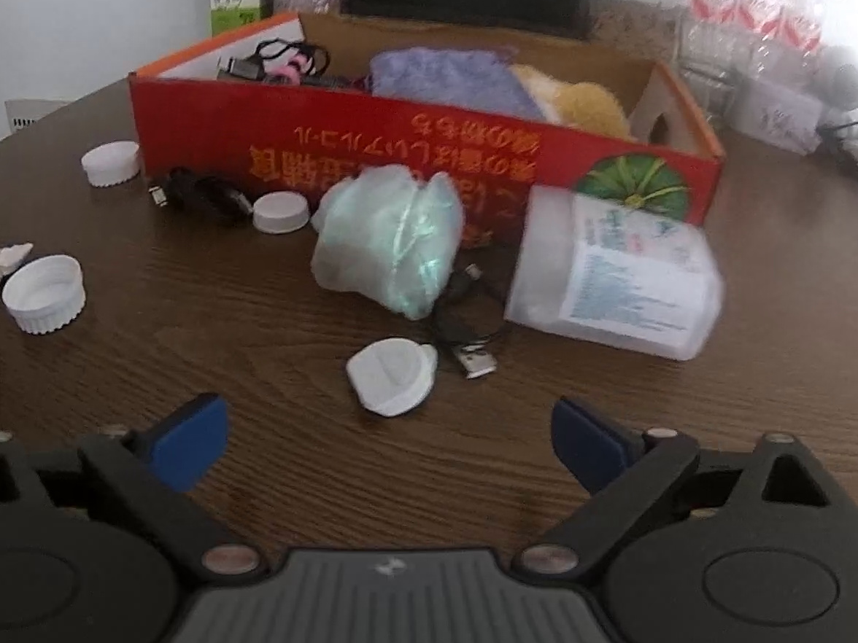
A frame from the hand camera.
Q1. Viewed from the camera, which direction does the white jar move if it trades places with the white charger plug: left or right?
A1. left

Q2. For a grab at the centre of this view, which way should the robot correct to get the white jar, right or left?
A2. right

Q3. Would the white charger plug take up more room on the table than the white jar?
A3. no

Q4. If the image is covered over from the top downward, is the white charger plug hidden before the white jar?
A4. no

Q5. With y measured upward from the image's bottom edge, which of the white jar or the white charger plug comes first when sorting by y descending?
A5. the white jar

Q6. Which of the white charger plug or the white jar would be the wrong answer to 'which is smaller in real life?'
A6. the white jar

